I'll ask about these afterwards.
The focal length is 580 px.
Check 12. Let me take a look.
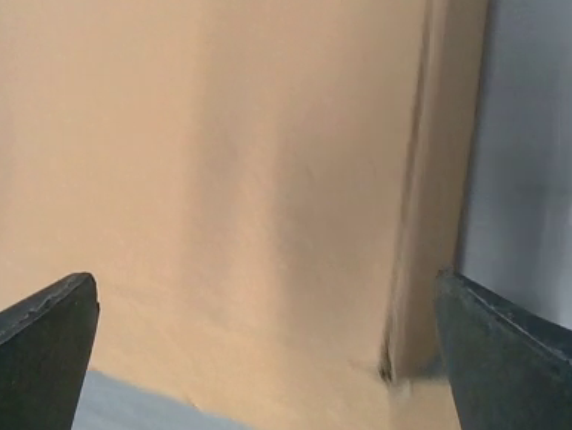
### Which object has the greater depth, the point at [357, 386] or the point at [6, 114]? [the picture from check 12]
the point at [6, 114]

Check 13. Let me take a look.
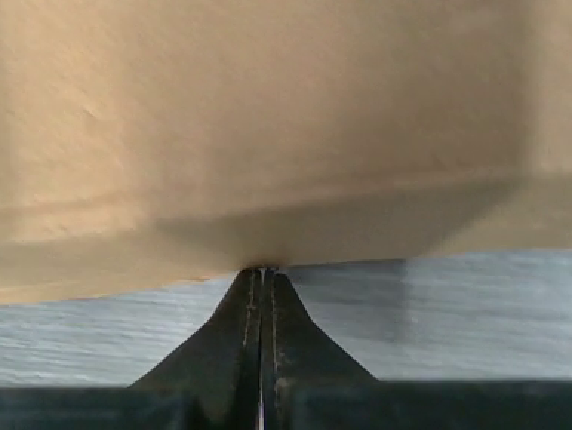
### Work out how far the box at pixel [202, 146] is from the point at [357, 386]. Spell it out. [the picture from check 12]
eleven centimetres

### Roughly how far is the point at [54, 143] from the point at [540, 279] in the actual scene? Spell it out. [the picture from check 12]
twenty-three centimetres

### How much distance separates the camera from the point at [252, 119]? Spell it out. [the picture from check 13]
nine centimetres

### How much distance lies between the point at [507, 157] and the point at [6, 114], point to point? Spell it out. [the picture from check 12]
twenty-five centimetres

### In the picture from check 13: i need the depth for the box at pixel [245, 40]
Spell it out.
nine centimetres

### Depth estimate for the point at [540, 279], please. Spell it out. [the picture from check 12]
twenty-four centimetres

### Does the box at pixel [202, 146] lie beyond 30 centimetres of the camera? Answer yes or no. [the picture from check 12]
no

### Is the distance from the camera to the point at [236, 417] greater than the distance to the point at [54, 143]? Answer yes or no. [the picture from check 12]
no

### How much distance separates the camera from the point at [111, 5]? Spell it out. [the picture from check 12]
twenty-six centimetres

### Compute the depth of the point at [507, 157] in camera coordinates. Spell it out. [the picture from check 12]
twenty-four centimetres

